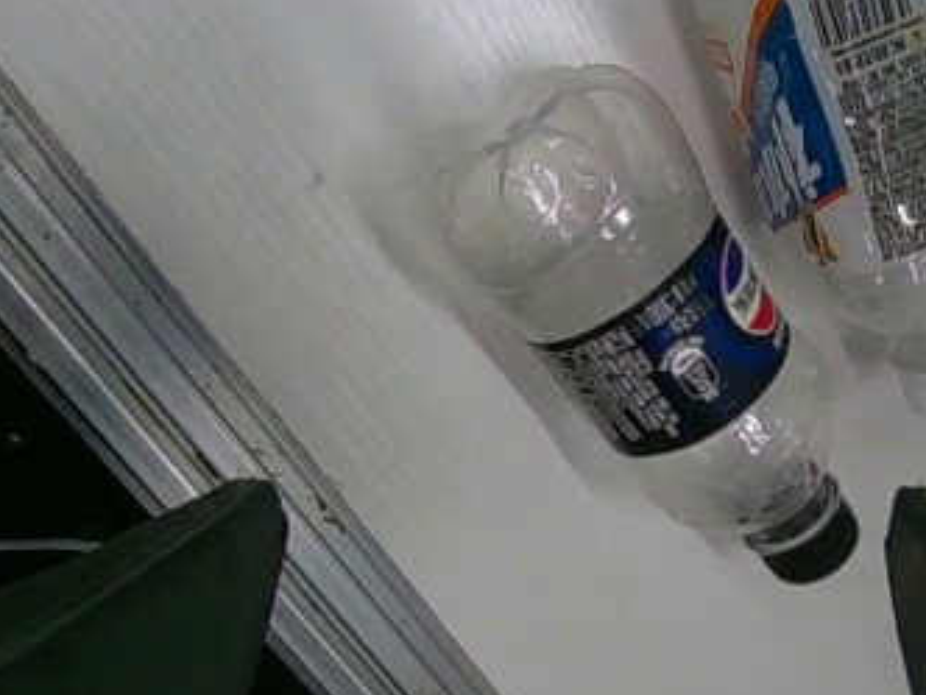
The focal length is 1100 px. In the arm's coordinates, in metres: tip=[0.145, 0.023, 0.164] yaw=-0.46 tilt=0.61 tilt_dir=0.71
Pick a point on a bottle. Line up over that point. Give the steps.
Bottle: at (578, 219)
Going straight down, the gripper lands at: (445, 263)
Gap right in the picture ≈ 0.025 m
Gap up in the picture ≈ 0.020 m
Picture right, in the arm's axes = (cos(yaw), sin(yaw)) = (cos(-0.46), sin(-0.46)) = (0.896, -0.444)
Picture up, in the arm's axes = (-sin(yaw), cos(yaw)) = (0.444, 0.896)
Move = gap right × picture right + gap up × picture up = 0.025 × (0.896, -0.444) + 0.020 × (0.444, 0.896) = (0.031, 0.007) m
New position = tip + move = (0.145, 0.023) + (0.031, 0.007) = (0.176, 0.030) m
Distance to move = √(0.031² + 0.007²) = 0.032 m
Lined up before moving (within 0.02 m)? 0.032 ≥ 0.02, so no
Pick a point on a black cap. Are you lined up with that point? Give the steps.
Black cap: at (826, 548)
Going straight down, the gripper lands at: (445, 263)
Gap right in the picture ≈ 0.100 m
Gap up in the picture ≈ -0.080 m
Picture right, in the arm's axes = (cos(yaw), sin(yaw)) = (cos(-0.46), sin(-0.46)) = (0.896, -0.444)
Picture up, in the arm's axes = (-sin(yaw), cos(yaw)) = (0.444, 0.896)
Move = gap right × picture right + gap up × picture up = 0.100 × (0.896, -0.444) + (-0.080) × (0.444, 0.896) = (0.054, -0.116) m
New position = tip + move = (0.145, 0.023) + (0.054, -0.116) = (0.199, -0.093) m
Distance to move = √(0.054² + (-0.116)²) = 0.128 m
Lined up (within 0.02 m)? 0.128 ≥ 0.02, so no
